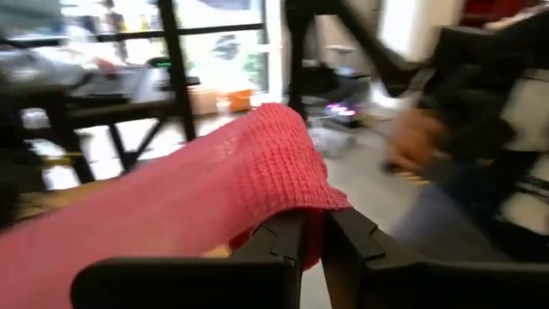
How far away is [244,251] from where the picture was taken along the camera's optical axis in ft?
0.203

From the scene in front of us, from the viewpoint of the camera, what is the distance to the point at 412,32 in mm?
2799

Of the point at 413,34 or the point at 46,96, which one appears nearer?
the point at 46,96

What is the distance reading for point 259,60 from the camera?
3.475 metres

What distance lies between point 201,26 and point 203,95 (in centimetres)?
81.3

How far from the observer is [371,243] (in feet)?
0.210

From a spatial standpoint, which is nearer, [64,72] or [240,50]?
[64,72]

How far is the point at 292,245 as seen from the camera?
0.064 metres

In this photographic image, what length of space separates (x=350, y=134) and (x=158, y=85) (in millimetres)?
2035

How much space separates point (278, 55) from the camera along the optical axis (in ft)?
10.816

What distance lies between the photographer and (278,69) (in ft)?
11.081

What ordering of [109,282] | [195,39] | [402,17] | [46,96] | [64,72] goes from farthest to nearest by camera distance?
[195,39], [402,17], [64,72], [46,96], [109,282]

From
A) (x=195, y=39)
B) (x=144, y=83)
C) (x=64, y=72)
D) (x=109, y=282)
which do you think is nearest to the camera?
(x=109, y=282)

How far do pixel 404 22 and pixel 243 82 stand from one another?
1.854 metres

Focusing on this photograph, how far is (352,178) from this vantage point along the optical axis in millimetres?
2040

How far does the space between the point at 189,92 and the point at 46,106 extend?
1.801 feet

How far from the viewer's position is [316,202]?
3.42 inches

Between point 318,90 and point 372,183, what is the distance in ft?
2.741

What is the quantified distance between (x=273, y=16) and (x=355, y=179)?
2.180 m

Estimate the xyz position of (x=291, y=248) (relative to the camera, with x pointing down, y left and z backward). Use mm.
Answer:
(21, -3, -62)

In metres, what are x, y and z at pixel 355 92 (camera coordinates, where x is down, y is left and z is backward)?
(-0.632, -0.762, -2.686)

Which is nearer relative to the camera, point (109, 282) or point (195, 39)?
point (109, 282)

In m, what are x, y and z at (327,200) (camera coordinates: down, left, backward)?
(0.014, -0.016, -0.088)
